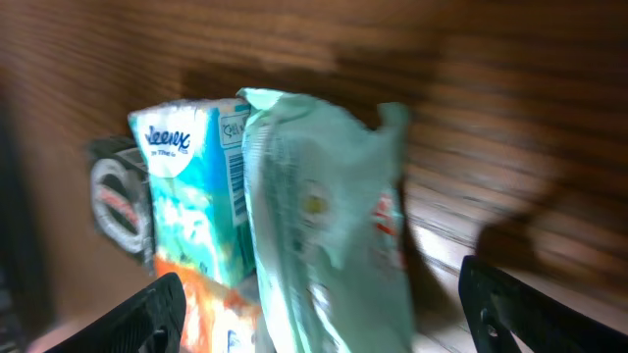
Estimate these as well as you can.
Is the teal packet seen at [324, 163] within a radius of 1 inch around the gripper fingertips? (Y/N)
N.

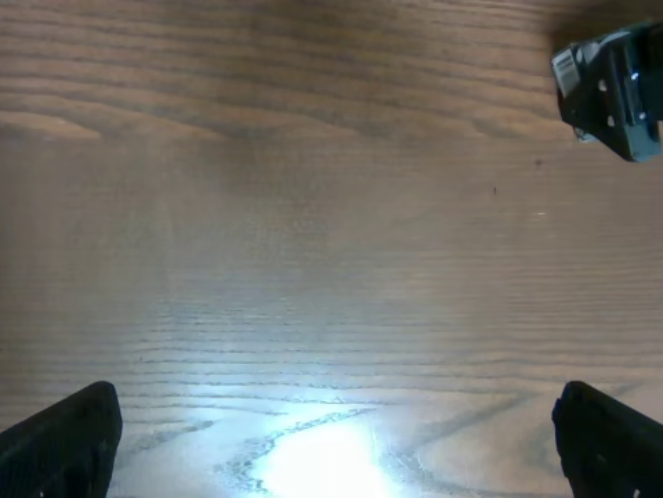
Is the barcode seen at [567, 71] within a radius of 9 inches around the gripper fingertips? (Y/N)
N.

